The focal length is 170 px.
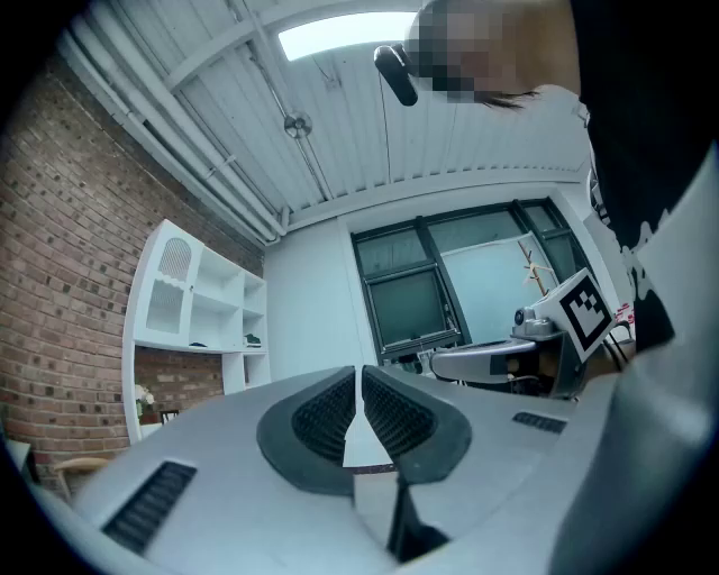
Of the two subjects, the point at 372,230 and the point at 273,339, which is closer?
the point at 273,339

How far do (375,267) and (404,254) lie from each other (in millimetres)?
414

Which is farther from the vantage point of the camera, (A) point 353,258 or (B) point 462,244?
(B) point 462,244

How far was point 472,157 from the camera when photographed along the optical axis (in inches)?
62.16

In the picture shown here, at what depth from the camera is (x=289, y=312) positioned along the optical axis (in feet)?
5.49

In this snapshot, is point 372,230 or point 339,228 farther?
point 372,230

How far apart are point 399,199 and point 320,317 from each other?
5.242ft

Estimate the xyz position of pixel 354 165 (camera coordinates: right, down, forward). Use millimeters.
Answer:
(-62, -1287, 1584)

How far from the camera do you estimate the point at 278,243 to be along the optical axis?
2.02 m

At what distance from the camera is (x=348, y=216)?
193.2 cm

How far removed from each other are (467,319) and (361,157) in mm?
2045

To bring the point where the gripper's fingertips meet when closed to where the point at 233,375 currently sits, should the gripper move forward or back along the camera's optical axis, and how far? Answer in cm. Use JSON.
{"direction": "forward", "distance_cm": 82.5}

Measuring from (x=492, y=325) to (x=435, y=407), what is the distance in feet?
6.89

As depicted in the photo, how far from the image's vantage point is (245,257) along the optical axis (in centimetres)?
163.5

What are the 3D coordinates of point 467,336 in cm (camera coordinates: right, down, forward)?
(106.2, 49.7, 147.7)

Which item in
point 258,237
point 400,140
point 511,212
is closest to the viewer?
point 400,140

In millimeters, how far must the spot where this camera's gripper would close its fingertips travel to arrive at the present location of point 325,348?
1509

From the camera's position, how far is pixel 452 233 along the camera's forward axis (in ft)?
6.69

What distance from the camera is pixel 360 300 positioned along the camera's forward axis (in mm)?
1567

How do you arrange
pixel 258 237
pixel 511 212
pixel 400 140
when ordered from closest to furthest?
1. pixel 400 140
2. pixel 258 237
3. pixel 511 212

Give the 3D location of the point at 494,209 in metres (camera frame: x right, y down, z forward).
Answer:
(1.980, -1.132, 1.985)

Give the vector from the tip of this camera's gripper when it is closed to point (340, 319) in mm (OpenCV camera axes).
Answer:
(-188, 258, 1442)

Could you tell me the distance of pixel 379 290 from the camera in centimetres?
194.3

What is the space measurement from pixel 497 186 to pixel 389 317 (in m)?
2.27

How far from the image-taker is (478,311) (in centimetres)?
163.1

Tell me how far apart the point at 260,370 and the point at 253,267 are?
112.8 centimetres

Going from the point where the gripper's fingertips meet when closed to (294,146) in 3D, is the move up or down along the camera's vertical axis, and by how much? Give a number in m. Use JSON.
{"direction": "up", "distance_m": 1.360}
